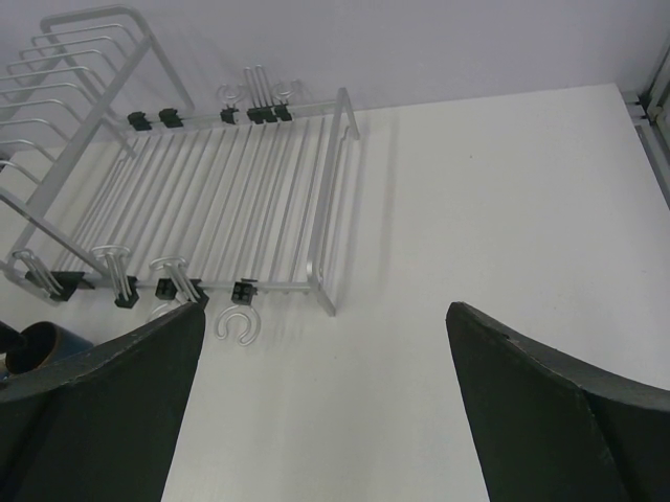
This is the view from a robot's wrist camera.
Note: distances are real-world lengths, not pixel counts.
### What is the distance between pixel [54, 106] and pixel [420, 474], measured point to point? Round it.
32 inches.

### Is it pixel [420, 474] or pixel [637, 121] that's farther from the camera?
Pixel [637, 121].

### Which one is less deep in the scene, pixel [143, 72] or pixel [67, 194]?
Pixel [143, 72].

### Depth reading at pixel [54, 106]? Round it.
28 inches.

